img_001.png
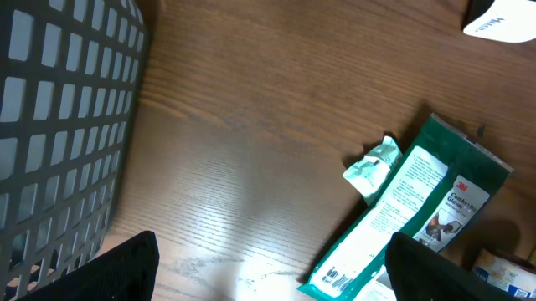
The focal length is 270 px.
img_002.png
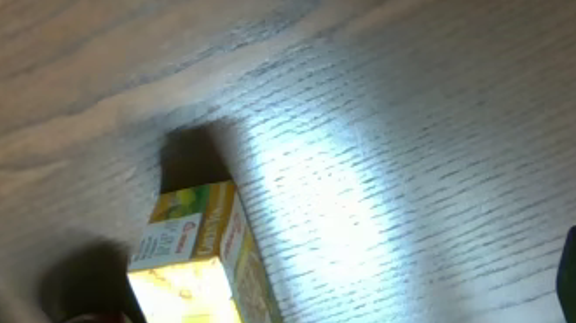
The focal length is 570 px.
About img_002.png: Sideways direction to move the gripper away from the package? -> right
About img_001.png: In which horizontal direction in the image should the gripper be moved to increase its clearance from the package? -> left
